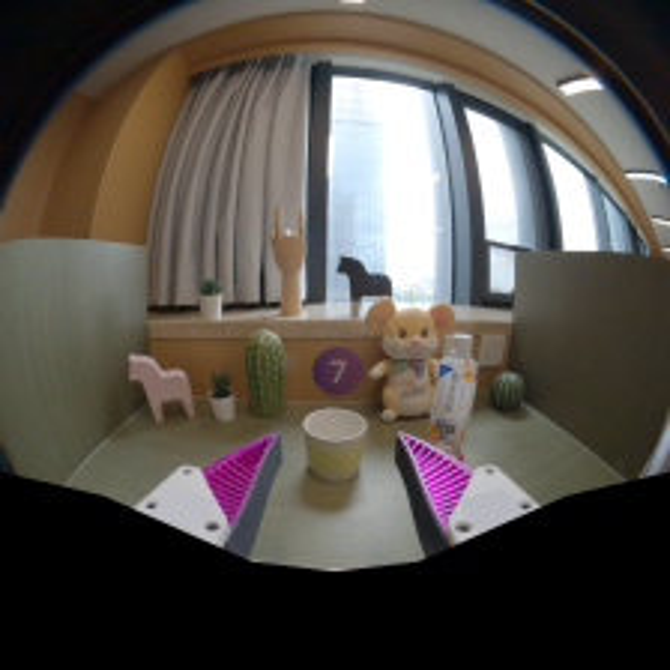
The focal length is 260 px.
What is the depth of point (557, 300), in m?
0.427
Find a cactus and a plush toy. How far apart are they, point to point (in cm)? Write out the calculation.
Cactus: at (264, 360), depth ≈ 49.8 cm
Plush toy: at (411, 339), depth ≈ 49.5 cm
Difference in the image plane ≈ 28.8 cm
Depth difference = 49.8 − 49.5 = 0.3 cm
Straight-line distance = √(difference in the image plane² + depth difference²) = √(28.8² + 0.3²) = 28.8 cm
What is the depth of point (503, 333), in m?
0.612
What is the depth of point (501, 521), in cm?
5.2
